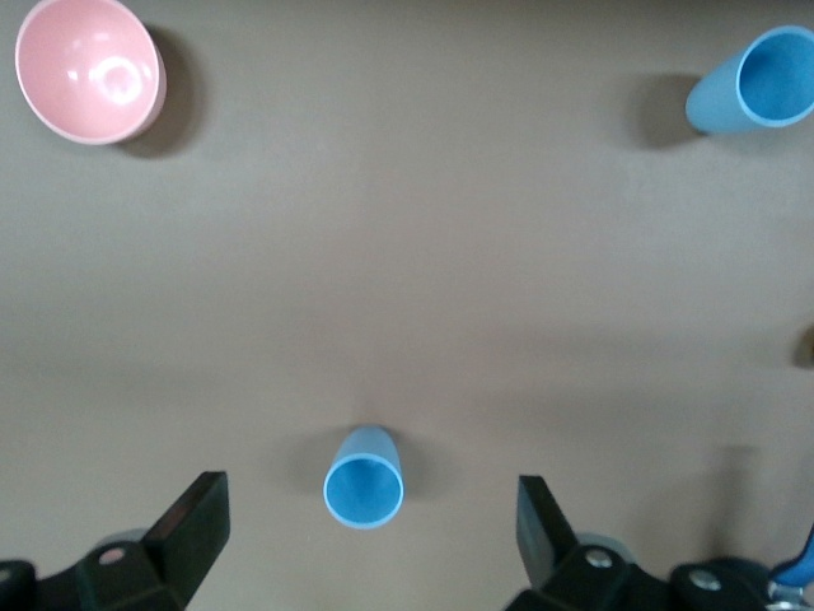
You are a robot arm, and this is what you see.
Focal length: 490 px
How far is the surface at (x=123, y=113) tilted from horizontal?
about 23°
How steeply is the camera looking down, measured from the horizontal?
about 80°
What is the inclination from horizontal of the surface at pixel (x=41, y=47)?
about 56°
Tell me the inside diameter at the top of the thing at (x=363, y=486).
about 7.1 cm
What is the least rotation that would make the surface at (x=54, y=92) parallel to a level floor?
about 54°
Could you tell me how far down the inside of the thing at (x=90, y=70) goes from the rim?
about 4.6 cm
